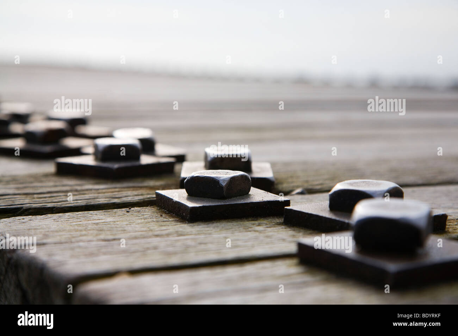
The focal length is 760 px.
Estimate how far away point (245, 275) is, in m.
0.344
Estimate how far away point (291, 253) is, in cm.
37.0
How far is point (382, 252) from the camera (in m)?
0.341
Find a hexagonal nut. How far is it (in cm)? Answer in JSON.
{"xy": [391, 224], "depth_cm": 33.5}
